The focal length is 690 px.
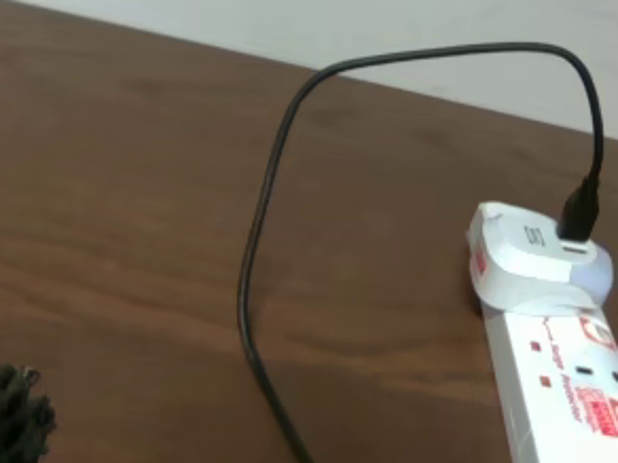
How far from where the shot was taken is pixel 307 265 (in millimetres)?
388

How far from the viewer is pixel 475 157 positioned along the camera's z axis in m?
0.53

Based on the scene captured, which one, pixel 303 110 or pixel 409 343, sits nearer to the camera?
pixel 409 343

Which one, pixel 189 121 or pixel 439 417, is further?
pixel 189 121

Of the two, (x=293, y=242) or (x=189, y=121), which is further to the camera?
(x=189, y=121)

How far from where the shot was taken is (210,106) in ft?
1.70

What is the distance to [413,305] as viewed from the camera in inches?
14.85

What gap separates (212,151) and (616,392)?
288 mm

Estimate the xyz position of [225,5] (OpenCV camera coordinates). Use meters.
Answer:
(-0.071, -0.195, 0.585)

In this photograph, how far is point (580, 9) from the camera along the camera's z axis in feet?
1.85

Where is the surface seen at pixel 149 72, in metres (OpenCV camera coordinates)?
(-0.125, -0.126, 0.544)

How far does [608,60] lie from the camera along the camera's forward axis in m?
0.59

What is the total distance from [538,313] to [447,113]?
0.930 feet

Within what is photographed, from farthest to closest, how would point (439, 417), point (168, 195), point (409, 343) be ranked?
1. point (168, 195)
2. point (409, 343)
3. point (439, 417)

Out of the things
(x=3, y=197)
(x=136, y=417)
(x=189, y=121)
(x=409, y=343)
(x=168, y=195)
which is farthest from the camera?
(x=189, y=121)

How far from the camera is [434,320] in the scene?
37.0cm

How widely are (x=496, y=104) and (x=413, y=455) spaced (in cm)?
41.3

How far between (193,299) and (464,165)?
0.844 feet

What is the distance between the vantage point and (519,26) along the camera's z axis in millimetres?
577

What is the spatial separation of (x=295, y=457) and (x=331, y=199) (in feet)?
0.64

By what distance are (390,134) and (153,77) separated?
0.626ft

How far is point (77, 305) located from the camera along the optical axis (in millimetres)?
334

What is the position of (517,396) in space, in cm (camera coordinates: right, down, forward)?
(9.6, 7.5, 31.5)
